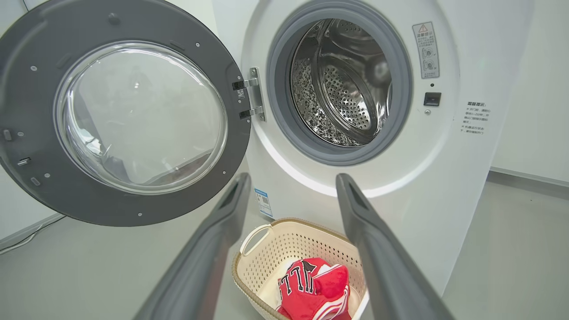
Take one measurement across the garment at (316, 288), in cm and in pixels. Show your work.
Actual span ≈ 15.7 cm
Edge pixels: (279, 288), (349, 288)
Span in the image = 349 - 279 = 70 px
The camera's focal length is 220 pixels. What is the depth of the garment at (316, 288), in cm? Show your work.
Distance from the camera = focal length * actual span / span in the image = 220 * 15.7 / 70 = 49.3 cm
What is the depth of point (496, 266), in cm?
55.8
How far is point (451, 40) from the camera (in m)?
0.292
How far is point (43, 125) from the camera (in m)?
0.336
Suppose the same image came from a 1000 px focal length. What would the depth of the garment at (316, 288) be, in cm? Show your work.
Distance from the camera = focal length * actual span / span in the image = 1000 * 15.7 / 70 = 224.3 cm
